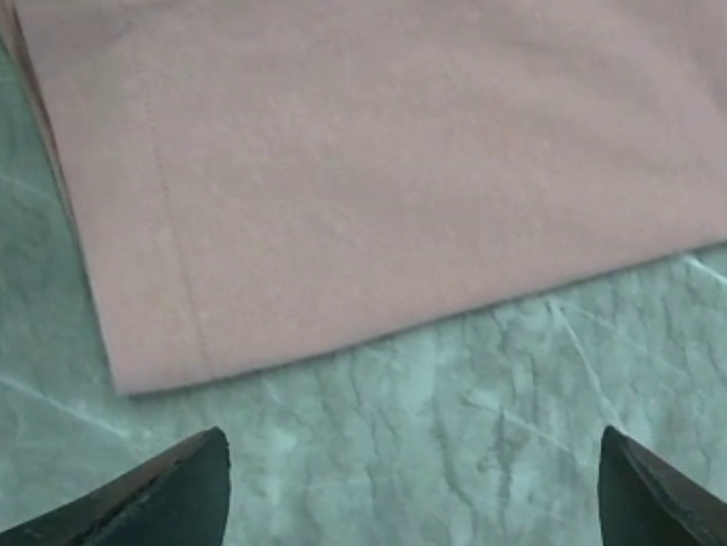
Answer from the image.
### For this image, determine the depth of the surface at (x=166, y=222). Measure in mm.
I'd say 242 mm.

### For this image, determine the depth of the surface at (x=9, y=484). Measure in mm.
I'd say 234 mm.

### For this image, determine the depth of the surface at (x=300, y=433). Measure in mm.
I'd say 245 mm.

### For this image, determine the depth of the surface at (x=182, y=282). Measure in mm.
I'd say 242 mm.

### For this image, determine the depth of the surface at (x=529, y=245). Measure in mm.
I'd say 256 mm.

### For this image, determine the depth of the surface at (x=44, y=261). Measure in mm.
I'd say 238 mm.

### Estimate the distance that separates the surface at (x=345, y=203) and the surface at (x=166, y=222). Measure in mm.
My estimate is 52 mm.

